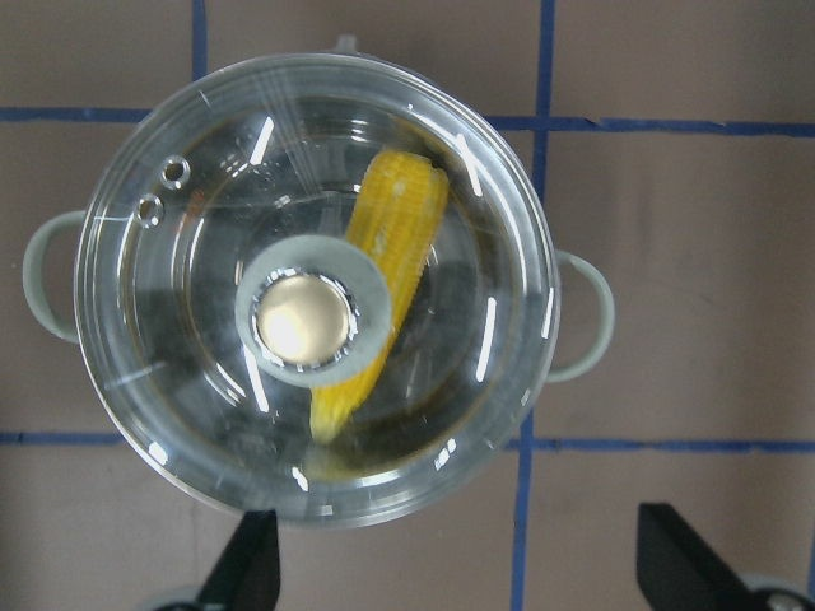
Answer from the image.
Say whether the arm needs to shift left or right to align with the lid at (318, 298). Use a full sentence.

Relative to the end effector, the lid at (318, 298) falls on the left.

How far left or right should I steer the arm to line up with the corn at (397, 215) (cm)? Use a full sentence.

To be in line with the corn at (397, 215), the fingertips should slide 2.0 centimeters left.

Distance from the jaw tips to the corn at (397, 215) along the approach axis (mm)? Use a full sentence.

Along the gripper's pointing direction, the corn at (397, 215) lies ahead of the fingertips by 197 millimeters.

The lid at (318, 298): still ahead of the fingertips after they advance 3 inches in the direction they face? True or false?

true

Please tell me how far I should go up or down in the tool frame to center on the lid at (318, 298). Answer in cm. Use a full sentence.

For the arm to point straight at the lid at (318, 298), its up/down shift in the tool frame is 4.9 centimeters up.

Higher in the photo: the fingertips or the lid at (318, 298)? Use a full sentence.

The lid at (318, 298) is higher in the photo.

